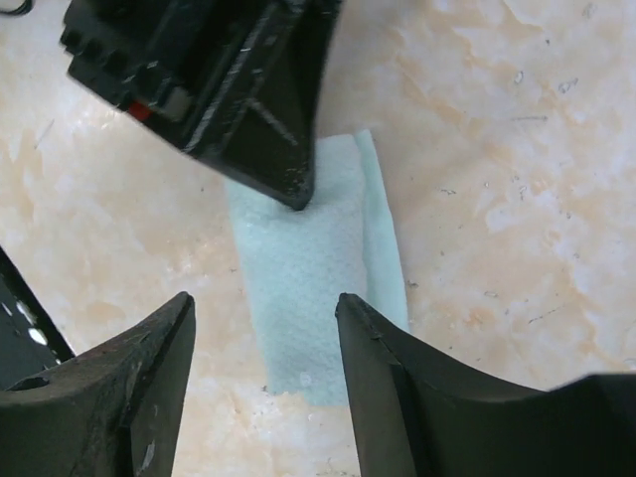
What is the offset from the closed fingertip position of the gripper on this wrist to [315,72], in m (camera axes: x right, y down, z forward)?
(0.016, -0.081, 0.005)

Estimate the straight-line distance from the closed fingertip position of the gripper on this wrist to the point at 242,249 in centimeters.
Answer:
7.9

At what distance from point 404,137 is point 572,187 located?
9.3 centimetres

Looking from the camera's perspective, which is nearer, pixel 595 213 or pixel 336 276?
pixel 336 276

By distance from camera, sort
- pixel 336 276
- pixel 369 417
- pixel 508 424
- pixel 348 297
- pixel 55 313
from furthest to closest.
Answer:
1. pixel 55 313
2. pixel 336 276
3. pixel 348 297
4. pixel 369 417
5. pixel 508 424

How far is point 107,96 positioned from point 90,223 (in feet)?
0.417

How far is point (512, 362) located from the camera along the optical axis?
9.67 inches

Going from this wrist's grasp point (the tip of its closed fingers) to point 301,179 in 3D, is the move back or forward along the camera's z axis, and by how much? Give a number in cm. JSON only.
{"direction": "forward", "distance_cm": 3.6}

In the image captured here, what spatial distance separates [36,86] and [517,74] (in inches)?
10.30

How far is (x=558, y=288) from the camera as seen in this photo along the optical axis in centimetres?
24.3

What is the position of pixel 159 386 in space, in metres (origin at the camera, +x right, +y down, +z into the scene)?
(-0.037, 0.035, 0.097)

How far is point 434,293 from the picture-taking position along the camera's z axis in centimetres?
24.1

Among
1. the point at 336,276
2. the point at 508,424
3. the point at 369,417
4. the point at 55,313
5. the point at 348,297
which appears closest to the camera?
the point at 508,424

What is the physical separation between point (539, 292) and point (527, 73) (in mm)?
117

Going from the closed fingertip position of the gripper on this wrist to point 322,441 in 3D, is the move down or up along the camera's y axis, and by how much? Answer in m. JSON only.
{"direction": "down", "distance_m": 0.096}

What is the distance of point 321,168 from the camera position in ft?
0.709

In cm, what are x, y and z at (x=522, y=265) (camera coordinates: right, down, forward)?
(10.9, 1.5, 24.1)

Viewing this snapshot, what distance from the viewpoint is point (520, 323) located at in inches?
9.60

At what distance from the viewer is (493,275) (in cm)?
24.1

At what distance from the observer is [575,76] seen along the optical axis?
0.768 ft

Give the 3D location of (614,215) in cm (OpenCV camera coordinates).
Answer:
(15.6, -1.2, 24.0)

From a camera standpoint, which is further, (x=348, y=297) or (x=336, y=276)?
(x=336, y=276)

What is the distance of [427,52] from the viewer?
23.1cm

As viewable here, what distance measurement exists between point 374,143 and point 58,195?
0.589ft

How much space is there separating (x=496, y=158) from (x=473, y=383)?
0.188 metres

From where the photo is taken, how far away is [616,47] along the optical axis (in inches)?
9.19
